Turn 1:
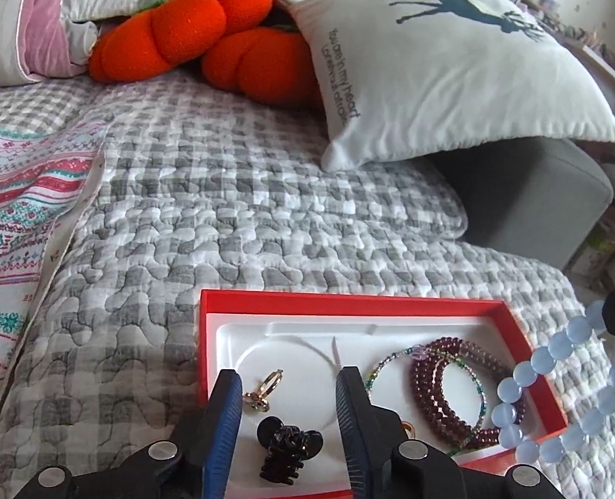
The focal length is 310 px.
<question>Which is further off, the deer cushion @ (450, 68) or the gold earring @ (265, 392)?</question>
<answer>the deer cushion</answer>
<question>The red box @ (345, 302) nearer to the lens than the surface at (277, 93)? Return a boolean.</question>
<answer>true</answer>
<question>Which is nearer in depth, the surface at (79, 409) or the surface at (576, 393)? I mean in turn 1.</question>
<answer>the surface at (79, 409)</answer>
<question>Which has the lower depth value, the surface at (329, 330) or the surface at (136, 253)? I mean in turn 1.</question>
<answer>the surface at (329, 330)</answer>
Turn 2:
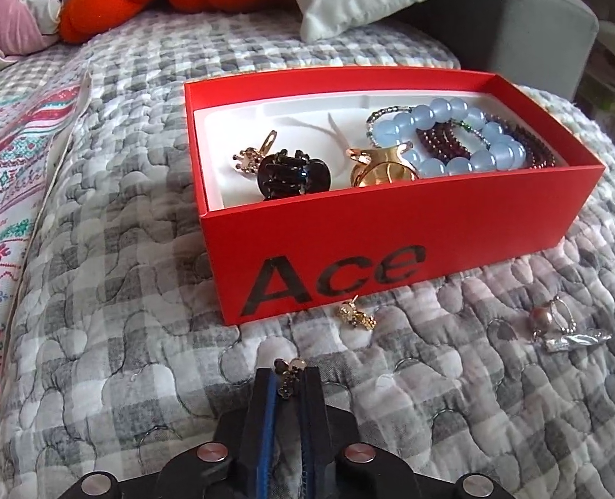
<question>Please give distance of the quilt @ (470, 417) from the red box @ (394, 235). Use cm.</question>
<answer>7.2 centimetres</answer>
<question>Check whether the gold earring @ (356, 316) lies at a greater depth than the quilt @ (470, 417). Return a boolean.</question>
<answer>true</answer>
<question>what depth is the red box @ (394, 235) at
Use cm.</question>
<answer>12.5 centimetres</answer>
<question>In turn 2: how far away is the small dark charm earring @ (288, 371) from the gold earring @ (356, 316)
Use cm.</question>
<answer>3.6 centimetres</answer>
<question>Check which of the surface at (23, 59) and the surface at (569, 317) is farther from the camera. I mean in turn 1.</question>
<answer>the surface at (23, 59)</answer>
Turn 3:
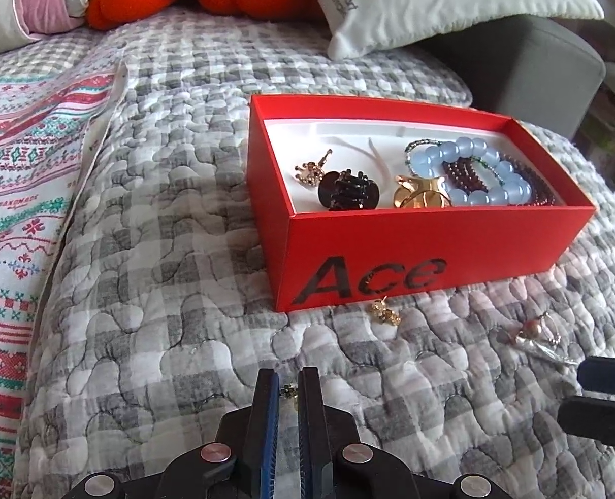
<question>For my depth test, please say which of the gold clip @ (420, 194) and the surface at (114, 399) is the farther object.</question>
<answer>the gold clip @ (420, 194)</answer>
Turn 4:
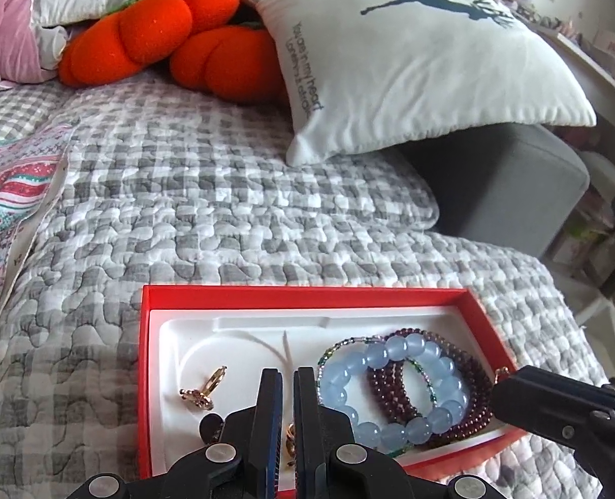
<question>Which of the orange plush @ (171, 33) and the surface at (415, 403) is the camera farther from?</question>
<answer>the orange plush @ (171, 33)</answer>
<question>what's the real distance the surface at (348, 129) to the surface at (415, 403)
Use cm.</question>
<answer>31.4 centimetres</answer>
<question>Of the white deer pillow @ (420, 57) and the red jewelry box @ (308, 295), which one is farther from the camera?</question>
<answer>the white deer pillow</answer>
